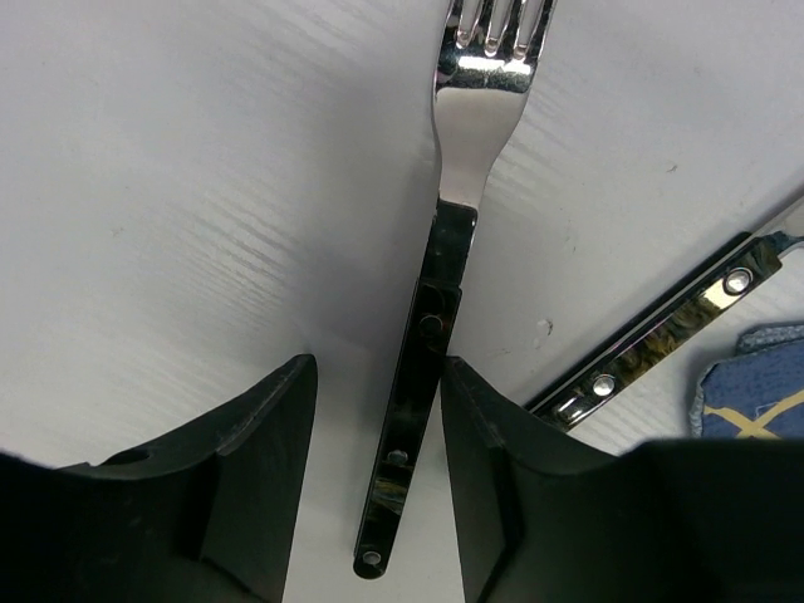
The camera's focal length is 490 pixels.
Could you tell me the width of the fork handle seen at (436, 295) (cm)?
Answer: 1.2 cm
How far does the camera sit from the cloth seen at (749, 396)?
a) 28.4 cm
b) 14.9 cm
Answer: b
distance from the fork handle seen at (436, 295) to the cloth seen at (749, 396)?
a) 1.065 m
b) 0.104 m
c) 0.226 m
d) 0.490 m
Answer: b
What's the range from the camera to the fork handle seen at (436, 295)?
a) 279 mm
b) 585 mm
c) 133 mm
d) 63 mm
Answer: c
